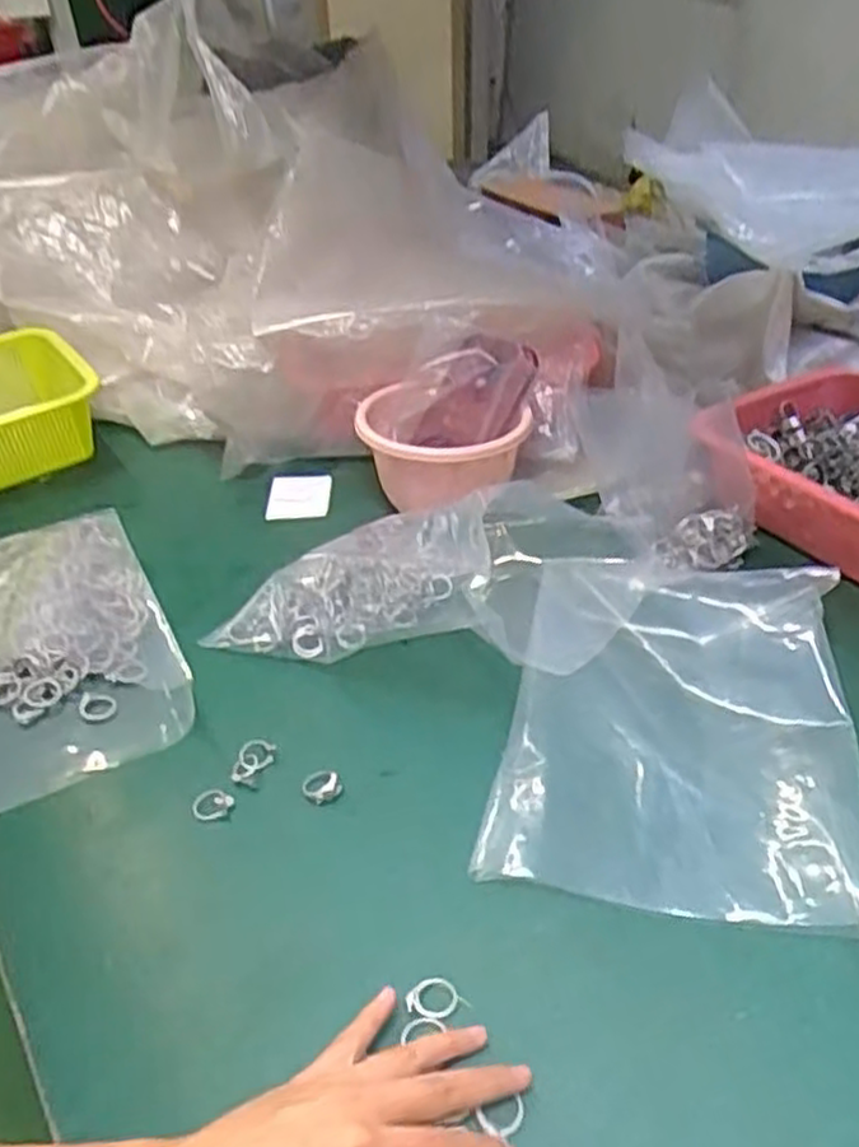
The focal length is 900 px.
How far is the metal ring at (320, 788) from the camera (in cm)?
54.1
